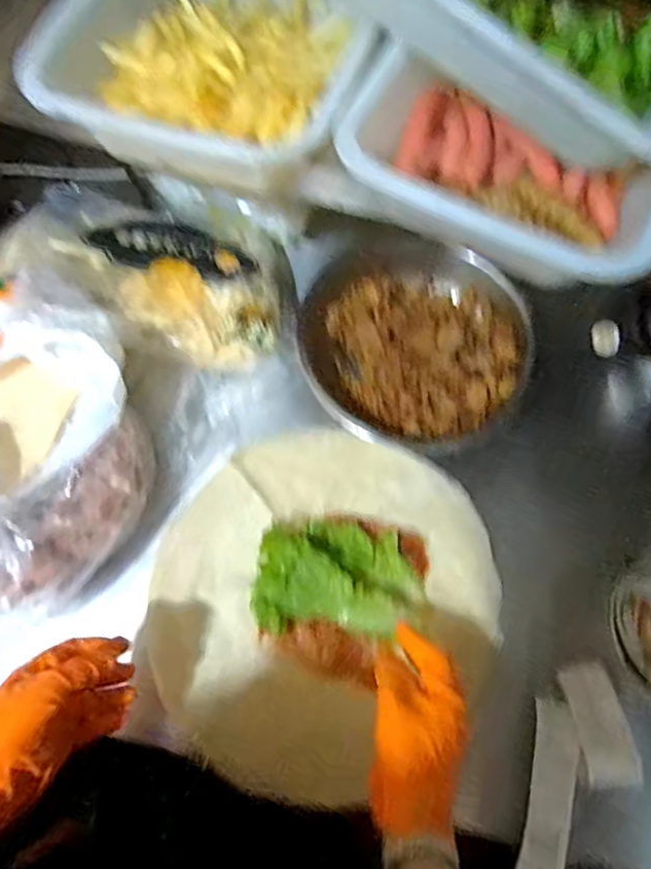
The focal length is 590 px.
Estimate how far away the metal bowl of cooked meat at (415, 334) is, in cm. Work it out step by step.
Endpoints: (295, 343), (534, 343)
True size ~ 30.7 cm
Size in the image = 534 - 295 = 239 px
Depth = focal length * true size / size in the image = 590 * 30.7 / 239 = 75.8 cm
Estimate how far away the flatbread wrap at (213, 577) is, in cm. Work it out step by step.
Endpoints: (322, 430), (322, 809)
True size ~ 41.5 cm
Size in the image = 809 - 430 = 379 px
Depth = focal length * true size / size in the image = 590 * 41.5 / 379 = 64.6 cm
